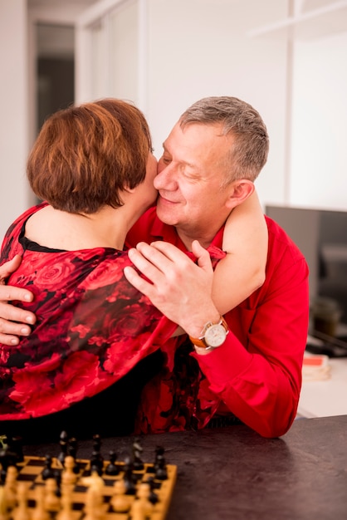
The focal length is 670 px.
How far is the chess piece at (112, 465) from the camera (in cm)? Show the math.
Edge pixels: (115, 452), (110, 475)
True size ~ 4.1 cm
Apparent size = sqrt((115 - 110)**2 + (475 - 452)**2) = 24 px
Distance from the camera = focal length * true size / apparent size = 670 * 4.1 / 24 = 114.5 cm
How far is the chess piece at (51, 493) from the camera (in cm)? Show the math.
Edge pixels: (50, 478), (52, 511)
True size ~ 5.2 cm
Apparent size = sqrt((52 - 50)**2 + (511 - 478)**2) = 33 px
Distance from the camera = focal length * true size / apparent size = 670 * 5.2 / 33 = 105.6 cm
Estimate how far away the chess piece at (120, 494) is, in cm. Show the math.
Edge pixels: (122, 479), (115, 512)
True size ~ 5.3 cm
Apparent size = sqrt((122 - 115)**2 + (512 - 479)**2) = 34 px
Distance from the camera = focal length * true size / apparent size = 670 * 5.3 / 34 = 104.4 cm
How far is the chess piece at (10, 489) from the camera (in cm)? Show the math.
Edge pixels: (11, 465), (9, 507)
True size ~ 6.7 cm
Apparent size = sqrt((11 - 9)**2 + (507 - 465)**2) = 42 px
Distance from the camera = focal length * true size / apparent size = 670 * 6.7 / 42 = 106.9 cm
